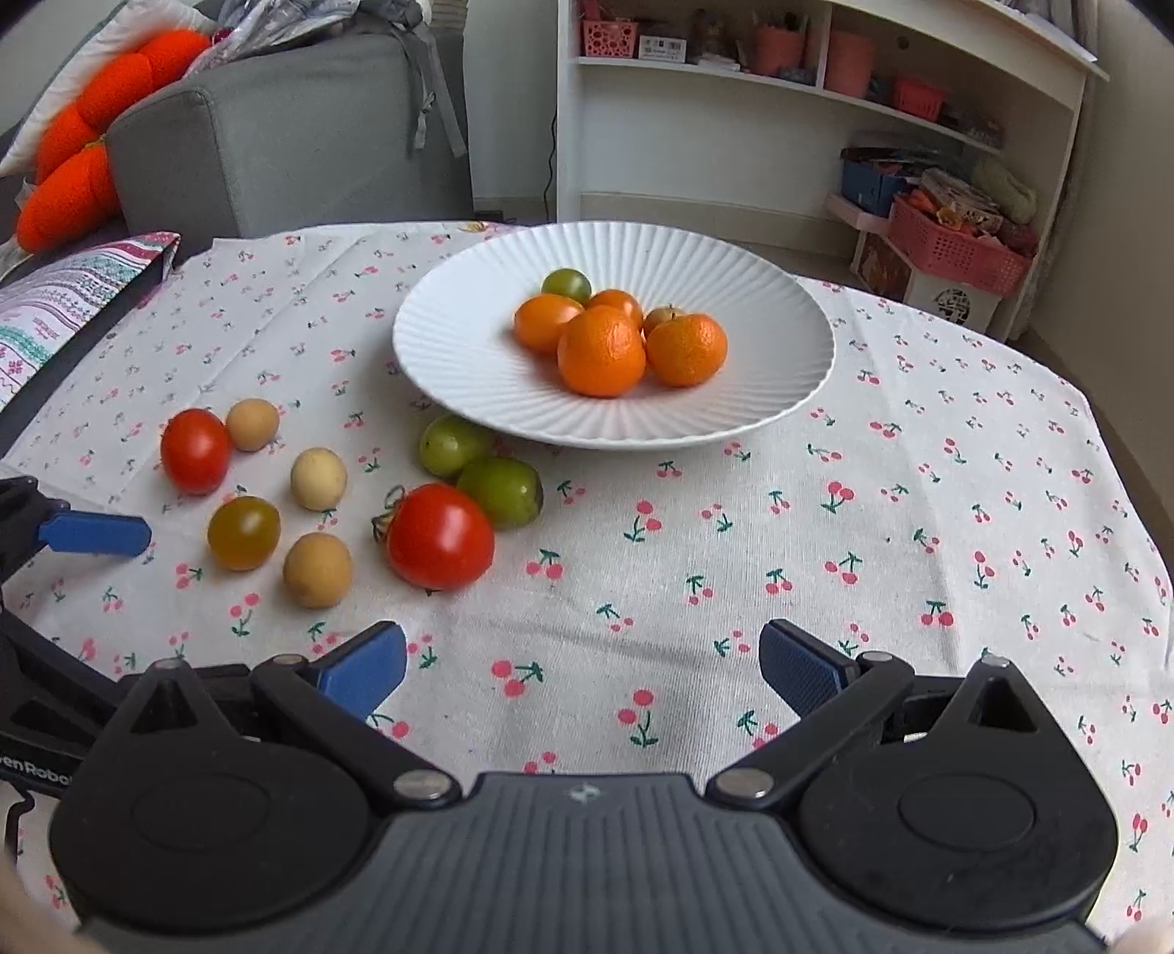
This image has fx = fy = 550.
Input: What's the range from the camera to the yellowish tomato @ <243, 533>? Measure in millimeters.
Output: 177
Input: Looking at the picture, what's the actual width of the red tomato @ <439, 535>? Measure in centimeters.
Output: 3.7
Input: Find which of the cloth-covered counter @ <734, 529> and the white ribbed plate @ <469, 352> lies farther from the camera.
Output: white ribbed plate
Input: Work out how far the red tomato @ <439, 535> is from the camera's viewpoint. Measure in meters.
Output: 0.175
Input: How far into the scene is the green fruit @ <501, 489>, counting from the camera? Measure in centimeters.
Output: 19.8
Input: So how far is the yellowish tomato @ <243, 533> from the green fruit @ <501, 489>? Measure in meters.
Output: 0.102
